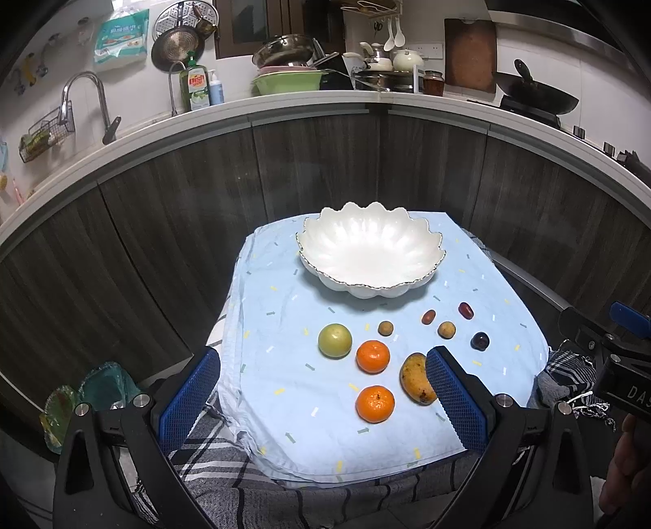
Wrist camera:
**Please tell me whether pixel x=172, y=321 or pixel x=445, y=108 is farther from the camera.**
pixel x=172, y=321

**Measure how far pixel x=494, y=357 and pixel x=293, y=202 are from each other. Measure in centimetres. Leave out the unit.**
64.0

**What's the camera depth reading for pixel x=172, y=141 (centimetres)? Leave out the unit.**
42.4

**Taking 100 centimetres as the threshold, is pixel x=448, y=235 beyond it from the camera? Yes or no?**
no

**What's the distance to pixel x=293, y=202 from the camera position (centimetres)? Leave out the unit.**
71.3

**Is pixel x=363, y=152 nearer to the camera than pixel x=494, y=357, or the other way round?**
pixel x=494, y=357

**How far are pixel x=172, y=141 and pixel x=363, y=152 from each other (centimetres)? Leave out the unit.**
58.6

